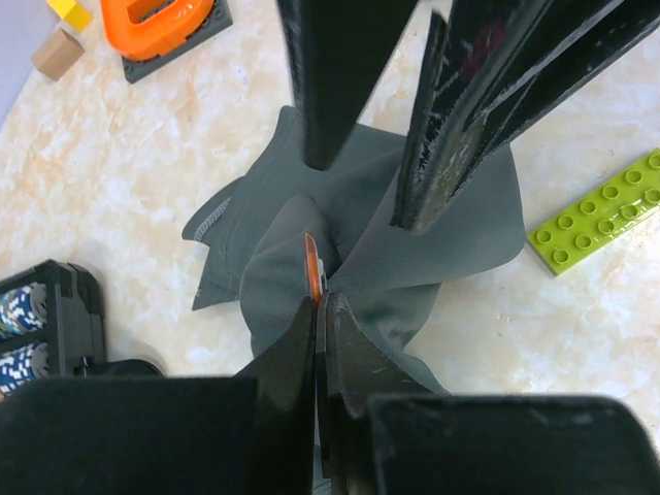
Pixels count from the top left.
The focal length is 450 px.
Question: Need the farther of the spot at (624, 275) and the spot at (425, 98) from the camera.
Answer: the spot at (624, 275)

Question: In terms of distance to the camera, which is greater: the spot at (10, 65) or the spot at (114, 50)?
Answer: the spot at (10, 65)

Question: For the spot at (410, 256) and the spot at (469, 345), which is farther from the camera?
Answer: the spot at (469, 345)

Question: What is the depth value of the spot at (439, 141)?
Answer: ~95 mm

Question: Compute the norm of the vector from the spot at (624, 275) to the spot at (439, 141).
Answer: ~246 mm

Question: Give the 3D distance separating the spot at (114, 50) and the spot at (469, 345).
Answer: ~438 mm

